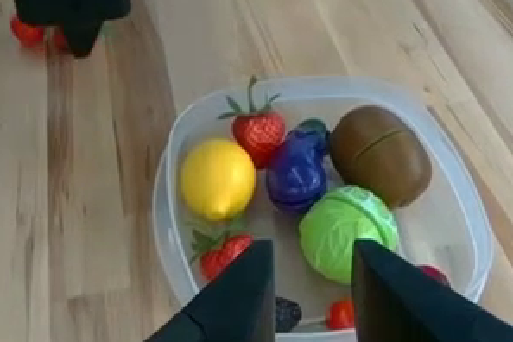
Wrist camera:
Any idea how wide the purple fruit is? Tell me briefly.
Approximately 1.2 in.
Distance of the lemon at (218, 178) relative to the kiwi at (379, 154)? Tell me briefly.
Best guess: 3.6 in.
